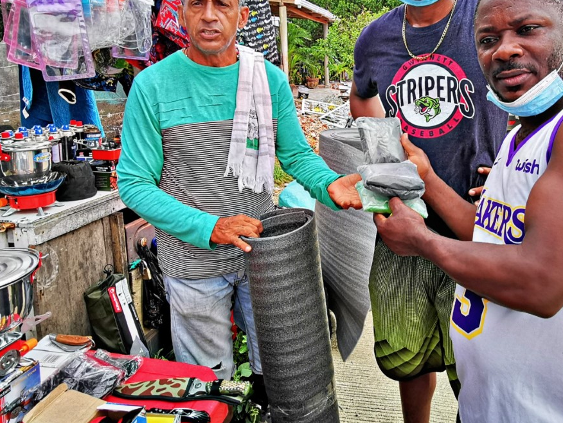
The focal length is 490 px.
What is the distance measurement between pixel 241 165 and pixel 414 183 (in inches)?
31.8

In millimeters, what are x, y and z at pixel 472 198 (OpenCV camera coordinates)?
(822, -57, 2121)

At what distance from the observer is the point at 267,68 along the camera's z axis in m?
2.26

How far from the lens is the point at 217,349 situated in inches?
92.0

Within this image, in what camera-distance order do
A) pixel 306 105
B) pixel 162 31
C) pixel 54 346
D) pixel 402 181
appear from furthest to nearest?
pixel 306 105 → pixel 162 31 → pixel 54 346 → pixel 402 181

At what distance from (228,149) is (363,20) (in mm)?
25224

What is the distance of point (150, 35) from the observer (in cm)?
347

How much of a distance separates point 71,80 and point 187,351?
86.1 inches

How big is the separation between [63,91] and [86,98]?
0.67 feet

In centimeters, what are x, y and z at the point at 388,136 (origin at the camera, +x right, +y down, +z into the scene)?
(41, -29, 188)

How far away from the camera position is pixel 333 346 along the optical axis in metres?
3.63

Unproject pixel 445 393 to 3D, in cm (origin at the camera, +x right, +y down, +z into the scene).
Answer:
(103, 113, 317)

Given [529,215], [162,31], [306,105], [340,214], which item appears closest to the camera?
[529,215]

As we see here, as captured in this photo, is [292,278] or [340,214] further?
[340,214]

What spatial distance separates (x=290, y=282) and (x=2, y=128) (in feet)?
17.9

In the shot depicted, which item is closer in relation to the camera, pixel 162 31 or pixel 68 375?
pixel 68 375

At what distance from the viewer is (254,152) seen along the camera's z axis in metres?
2.17

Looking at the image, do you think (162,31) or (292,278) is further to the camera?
(162,31)

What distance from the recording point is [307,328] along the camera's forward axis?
1.88 meters

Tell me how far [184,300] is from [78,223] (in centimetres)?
84

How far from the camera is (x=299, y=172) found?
2326 millimetres

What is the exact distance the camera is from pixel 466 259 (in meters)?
1.26

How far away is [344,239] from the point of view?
2.91 meters
